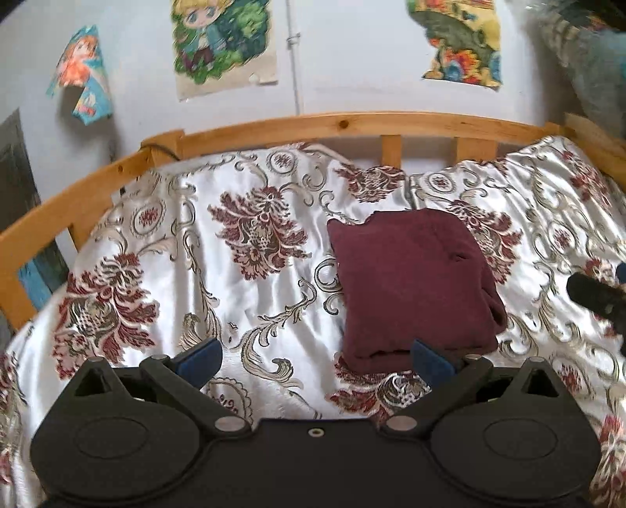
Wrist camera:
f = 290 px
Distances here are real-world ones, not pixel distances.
[request] What is the direct line distance between the point at (x=546, y=199) and the point at (x=131, y=67)?
[reply] 40.4 inches
[request] camera to the point at (x=359, y=99) distance pls
[reply] 23.9 inches
[request] Say the depth of the maroon garment. Answer "skip" if you can't see it.
[reply] 12.5 inches
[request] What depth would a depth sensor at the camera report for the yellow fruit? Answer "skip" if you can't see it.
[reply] skip
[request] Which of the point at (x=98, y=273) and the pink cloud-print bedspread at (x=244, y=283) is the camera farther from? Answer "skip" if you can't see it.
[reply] skip
[request] Depth-wise, the wooden bed rail at (x=352, y=125) or the point at (x=544, y=287): which comes first? Answer "skip" if you can't see it.
[reply] The point at (x=544, y=287)
[request] How far away from the viewer does the satin bedspread at (x=254, y=313) sit? Answer "skip" if you can't see it.
[reply] 14.0 inches
